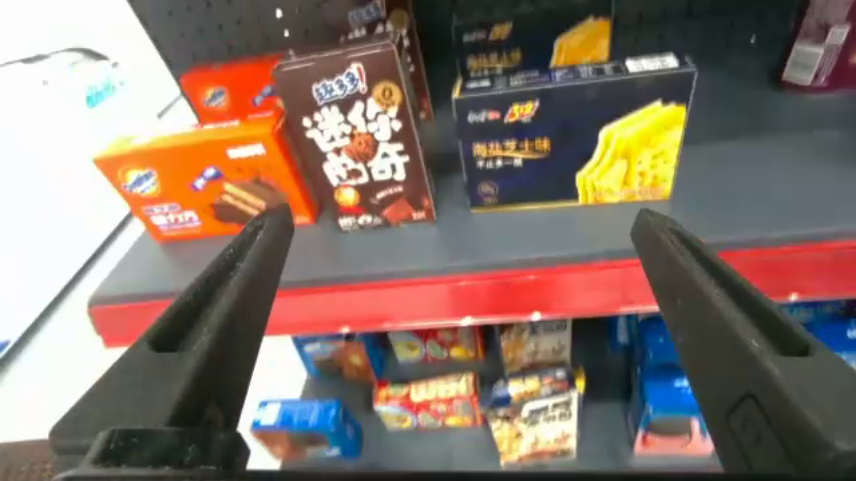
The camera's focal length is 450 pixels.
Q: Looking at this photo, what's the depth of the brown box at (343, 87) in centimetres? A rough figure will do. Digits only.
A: 30
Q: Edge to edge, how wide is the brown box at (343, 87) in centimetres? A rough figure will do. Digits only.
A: 9
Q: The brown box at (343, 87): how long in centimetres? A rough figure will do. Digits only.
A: 14
